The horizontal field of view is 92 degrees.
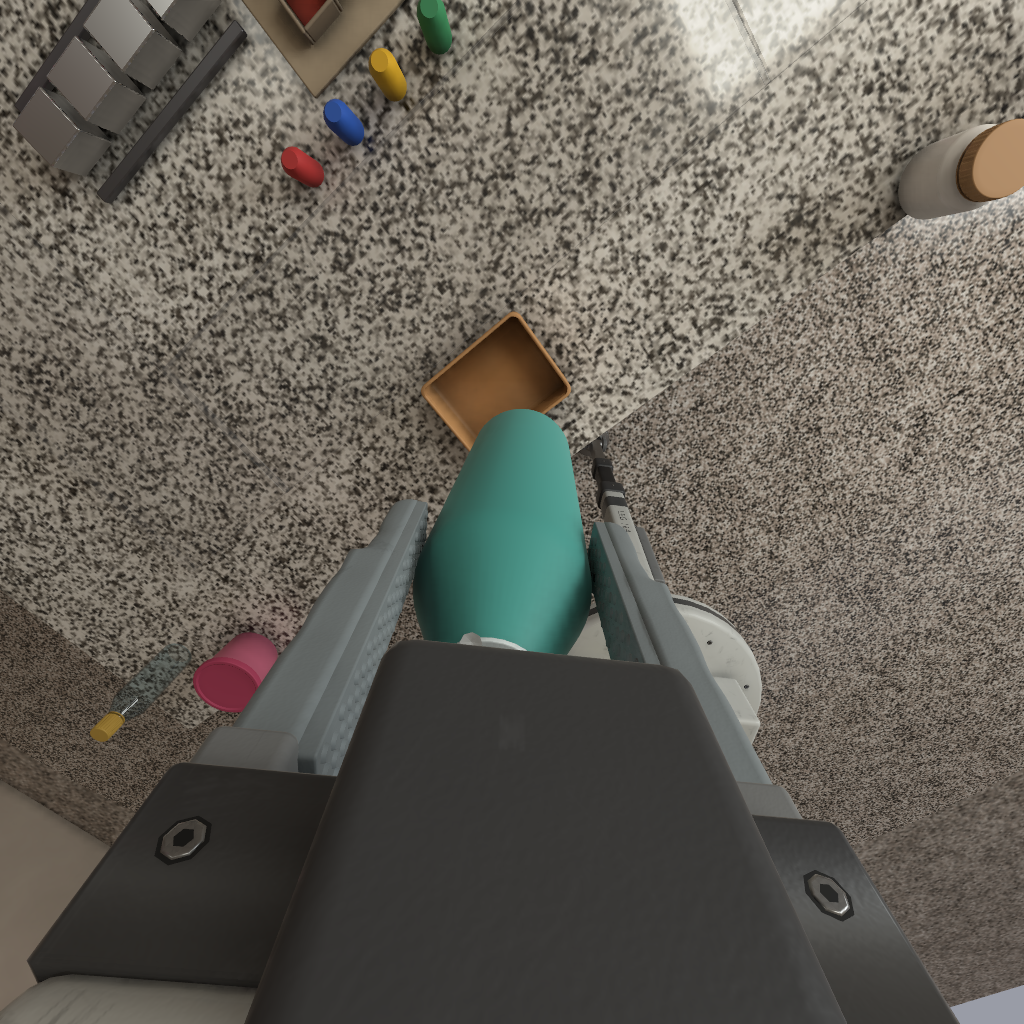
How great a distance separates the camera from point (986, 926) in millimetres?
2313

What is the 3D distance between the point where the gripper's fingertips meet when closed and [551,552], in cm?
3.5

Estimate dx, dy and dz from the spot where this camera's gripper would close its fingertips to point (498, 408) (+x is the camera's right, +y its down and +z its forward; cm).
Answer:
(-1.6, -13.7, 44.8)

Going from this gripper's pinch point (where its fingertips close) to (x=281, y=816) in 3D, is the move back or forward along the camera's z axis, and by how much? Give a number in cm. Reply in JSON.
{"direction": "back", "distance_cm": 11.5}

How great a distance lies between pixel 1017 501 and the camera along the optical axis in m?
1.483

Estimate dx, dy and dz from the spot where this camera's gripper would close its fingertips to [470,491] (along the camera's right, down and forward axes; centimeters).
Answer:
(-1.3, -1.4, -0.5)

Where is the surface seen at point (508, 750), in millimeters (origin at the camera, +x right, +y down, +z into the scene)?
(0, 19, 38)

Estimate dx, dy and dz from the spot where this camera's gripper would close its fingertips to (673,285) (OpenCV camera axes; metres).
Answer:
(0.185, -0.266, 0.394)

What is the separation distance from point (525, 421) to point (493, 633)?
152 millimetres

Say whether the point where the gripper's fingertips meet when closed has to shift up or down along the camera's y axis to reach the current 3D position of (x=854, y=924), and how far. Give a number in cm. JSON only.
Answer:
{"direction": "down", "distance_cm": 3.5}

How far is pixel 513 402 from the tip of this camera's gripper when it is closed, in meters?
0.467

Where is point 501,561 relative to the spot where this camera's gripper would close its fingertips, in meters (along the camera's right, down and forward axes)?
(-0.002, 0.006, -0.040)

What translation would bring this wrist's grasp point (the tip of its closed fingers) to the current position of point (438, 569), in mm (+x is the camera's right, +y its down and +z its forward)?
(-19, 8, -34)

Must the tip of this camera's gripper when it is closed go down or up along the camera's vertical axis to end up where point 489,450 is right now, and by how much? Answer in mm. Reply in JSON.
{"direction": "up", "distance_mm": 33}

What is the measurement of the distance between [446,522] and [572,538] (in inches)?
1.50

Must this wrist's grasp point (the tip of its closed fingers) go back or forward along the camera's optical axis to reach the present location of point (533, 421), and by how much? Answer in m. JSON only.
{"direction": "forward", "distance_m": 0.082}

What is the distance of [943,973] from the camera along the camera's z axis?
247.1 cm

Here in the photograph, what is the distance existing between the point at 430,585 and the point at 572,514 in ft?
0.188

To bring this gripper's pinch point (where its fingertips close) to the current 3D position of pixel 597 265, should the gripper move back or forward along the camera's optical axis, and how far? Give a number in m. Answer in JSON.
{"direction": "forward", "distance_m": 0.387}

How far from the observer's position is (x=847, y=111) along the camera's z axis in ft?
1.632
